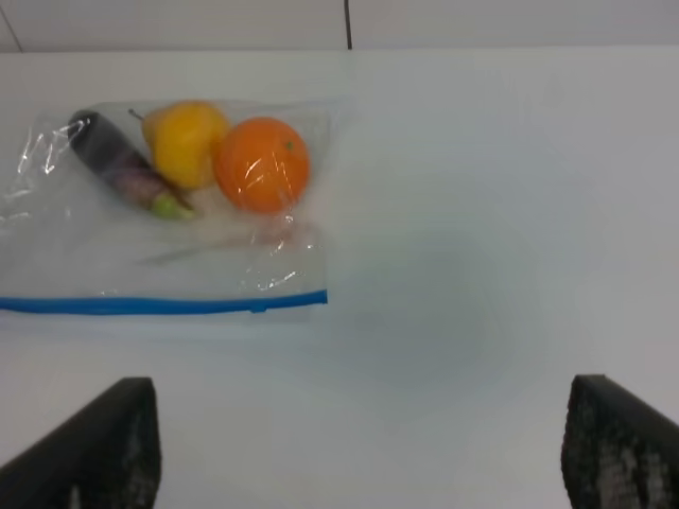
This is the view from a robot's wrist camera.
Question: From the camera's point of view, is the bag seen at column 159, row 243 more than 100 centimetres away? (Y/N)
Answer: N

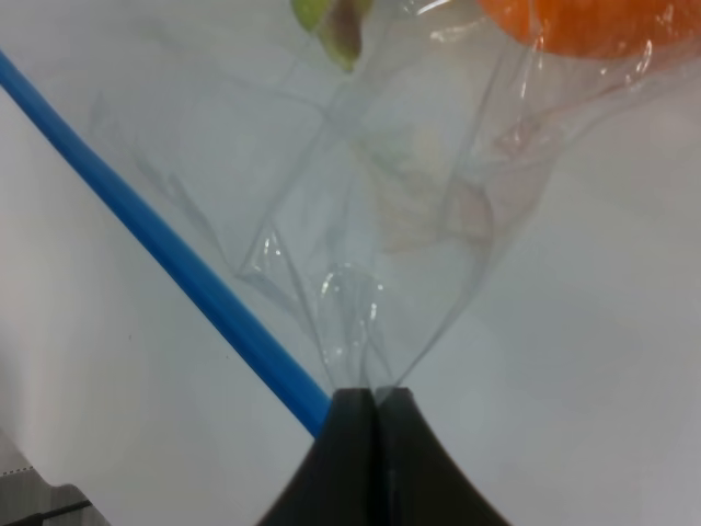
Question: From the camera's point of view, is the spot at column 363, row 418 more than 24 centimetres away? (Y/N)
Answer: N

